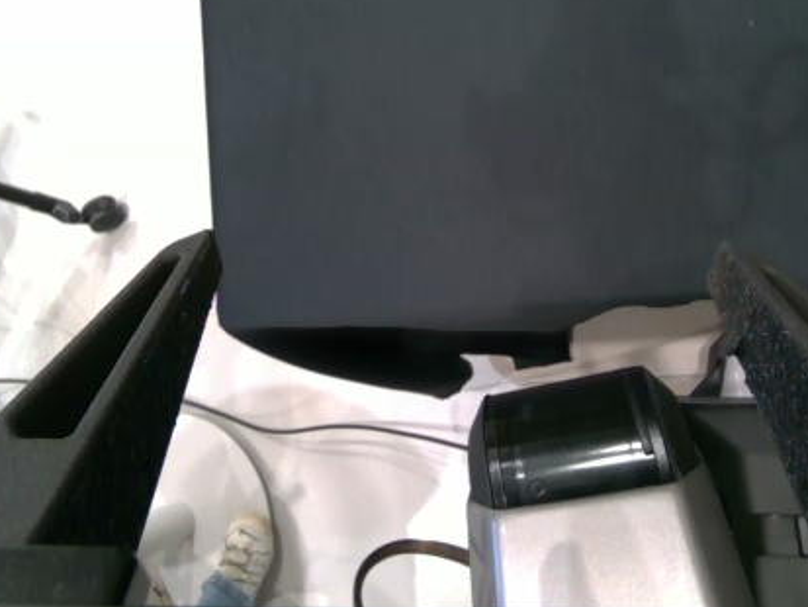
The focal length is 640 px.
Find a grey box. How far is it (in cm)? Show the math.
Pixel: (589, 510)
Endpoints: (470, 489), (717, 491)
Span in pixels = sqrt((717 - 470)^2 + (491 - 489)^2) = 247 px
True span ≈ 9.1 cm
Distance = focal length * true span / span in pixels = 640 * 9.1 / 247 = 23.6 cm
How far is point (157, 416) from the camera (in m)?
0.096
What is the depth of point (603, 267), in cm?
36.0
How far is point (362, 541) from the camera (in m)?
1.231
